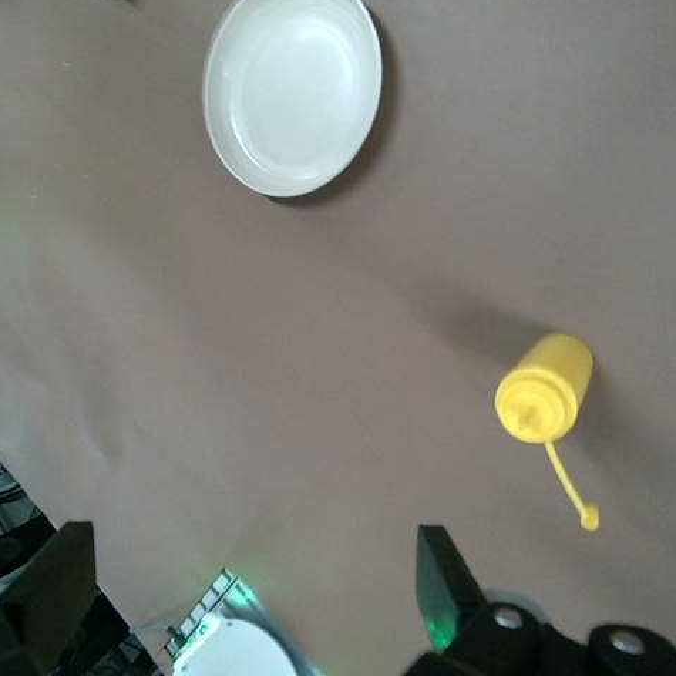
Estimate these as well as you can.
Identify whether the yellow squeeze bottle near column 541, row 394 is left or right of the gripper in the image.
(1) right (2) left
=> (1)
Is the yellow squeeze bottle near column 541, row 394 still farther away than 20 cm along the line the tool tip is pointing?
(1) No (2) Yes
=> (1)
